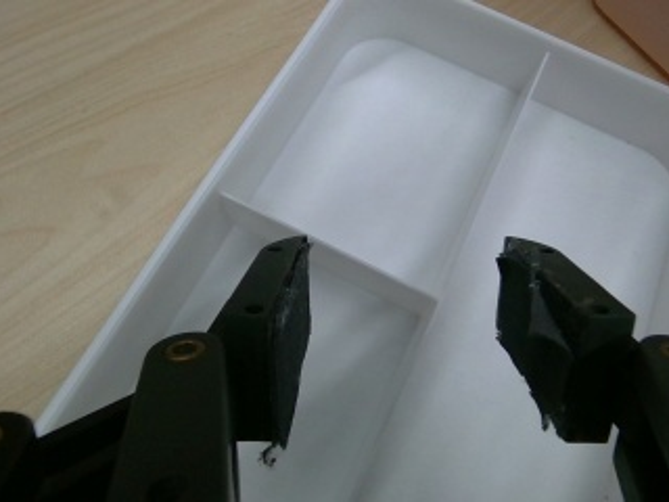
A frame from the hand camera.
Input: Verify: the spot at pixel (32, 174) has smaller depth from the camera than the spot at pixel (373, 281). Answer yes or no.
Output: no
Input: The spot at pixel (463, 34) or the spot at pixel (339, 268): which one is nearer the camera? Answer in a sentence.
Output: In the depth comparison of the spot at pixel (463, 34) and the spot at pixel (339, 268), the closer one is the spot at pixel (339, 268).
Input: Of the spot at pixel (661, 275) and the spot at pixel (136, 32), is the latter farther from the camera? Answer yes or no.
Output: yes
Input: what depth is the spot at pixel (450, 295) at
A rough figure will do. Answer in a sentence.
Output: Looking through the camera, the spot at pixel (450, 295) is about 16 centimeters away.
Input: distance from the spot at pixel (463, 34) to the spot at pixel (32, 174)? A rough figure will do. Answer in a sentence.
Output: A string stretched from the spot at pixel (463, 34) to the spot at pixel (32, 174) would measure 18 centimeters.
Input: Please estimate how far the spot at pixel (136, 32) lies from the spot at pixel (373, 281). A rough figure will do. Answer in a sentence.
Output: The actual distance between the spot at pixel (136, 32) and the spot at pixel (373, 281) is close to 14 centimeters.
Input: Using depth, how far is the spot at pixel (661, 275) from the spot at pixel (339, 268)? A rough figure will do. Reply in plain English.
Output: Straight-line distance, the spot at pixel (661, 275) to the spot at pixel (339, 268): 12 centimeters.
